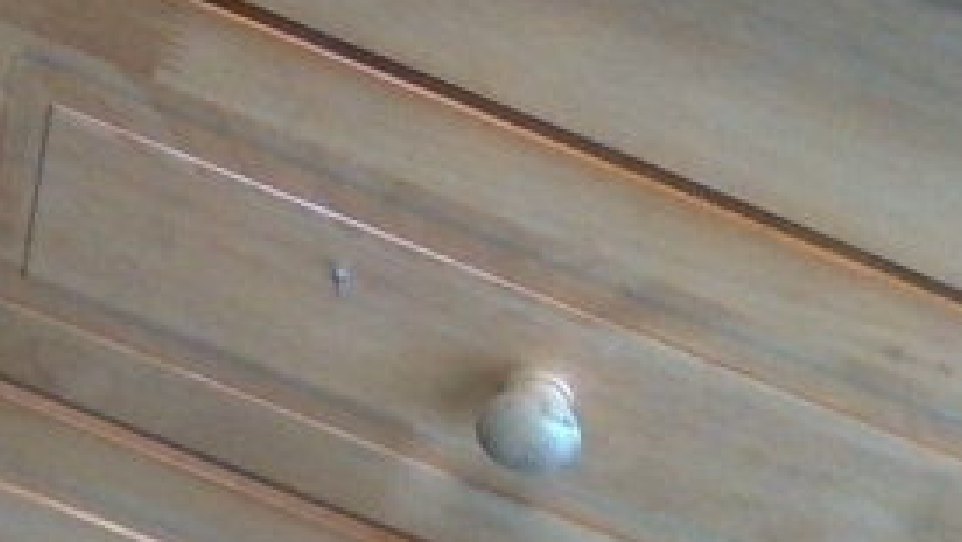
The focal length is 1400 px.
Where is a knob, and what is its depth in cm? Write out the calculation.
Location: (529, 428)
Edge pixels: (477, 421), (578, 421)
Size in pixels = 578 − 477 = 101 px
Physical size ≈ 2.4 cm
Distance = focal length × physical size / size in pixels = 1400 × 2.4 / 101 = 33.3 cm
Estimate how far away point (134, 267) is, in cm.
35.6
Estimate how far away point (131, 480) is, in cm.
41.2
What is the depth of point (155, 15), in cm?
30.7
